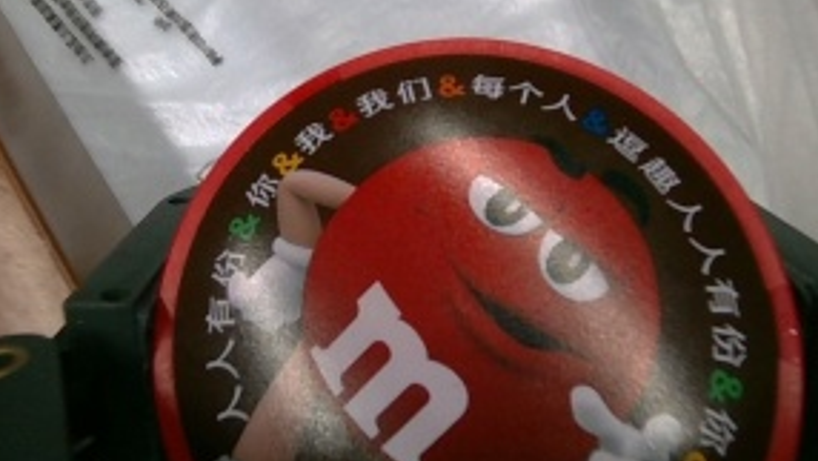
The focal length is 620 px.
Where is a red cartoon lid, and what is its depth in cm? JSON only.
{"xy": [476, 327], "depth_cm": 6.2}
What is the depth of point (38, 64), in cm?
16.8
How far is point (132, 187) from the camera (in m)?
0.15
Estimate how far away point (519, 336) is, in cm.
6.1
